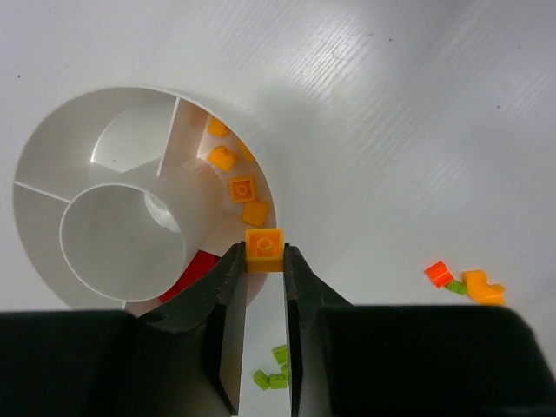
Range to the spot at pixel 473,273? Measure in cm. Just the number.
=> 28
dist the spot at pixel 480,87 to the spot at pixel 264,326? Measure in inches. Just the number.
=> 10
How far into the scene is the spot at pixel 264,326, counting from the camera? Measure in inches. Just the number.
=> 12
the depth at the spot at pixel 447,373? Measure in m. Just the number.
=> 0.03
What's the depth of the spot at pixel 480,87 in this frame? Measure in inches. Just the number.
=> 10
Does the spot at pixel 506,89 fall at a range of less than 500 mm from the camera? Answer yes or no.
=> yes
